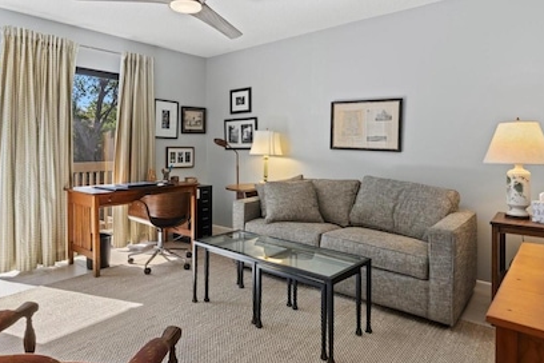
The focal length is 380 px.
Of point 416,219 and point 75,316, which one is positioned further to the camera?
point 416,219

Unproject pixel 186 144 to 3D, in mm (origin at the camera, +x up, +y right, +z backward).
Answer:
(512, -1202, -5056)

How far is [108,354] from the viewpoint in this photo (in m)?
2.14

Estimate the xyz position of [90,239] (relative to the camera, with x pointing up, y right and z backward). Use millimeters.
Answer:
(-571, -1808, -3565)

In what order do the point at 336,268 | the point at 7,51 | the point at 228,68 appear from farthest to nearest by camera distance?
the point at 228,68 → the point at 7,51 → the point at 336,268

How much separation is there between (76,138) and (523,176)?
4.20m

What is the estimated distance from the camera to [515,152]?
2.79m

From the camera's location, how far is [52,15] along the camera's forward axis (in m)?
3.33

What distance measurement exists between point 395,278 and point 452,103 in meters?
1.64

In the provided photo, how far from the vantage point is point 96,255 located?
332 cm

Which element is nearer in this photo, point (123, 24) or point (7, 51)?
point (7, 51)

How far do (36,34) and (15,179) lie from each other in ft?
4.64

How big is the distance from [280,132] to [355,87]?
104cm

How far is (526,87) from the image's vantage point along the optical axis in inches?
125

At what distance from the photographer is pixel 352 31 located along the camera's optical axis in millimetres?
3960

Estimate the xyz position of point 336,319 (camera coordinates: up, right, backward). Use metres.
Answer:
(-0.95, 0.43, -2.78)

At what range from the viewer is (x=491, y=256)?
322 cm

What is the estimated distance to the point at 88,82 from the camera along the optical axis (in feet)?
13.4

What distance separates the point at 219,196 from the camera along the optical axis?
524 cm

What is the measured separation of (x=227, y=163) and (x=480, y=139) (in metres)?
2.93

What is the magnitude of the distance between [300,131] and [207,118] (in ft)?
5.05

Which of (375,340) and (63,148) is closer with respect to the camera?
(375,340)

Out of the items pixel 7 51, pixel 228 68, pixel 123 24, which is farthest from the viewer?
pixel 228 68
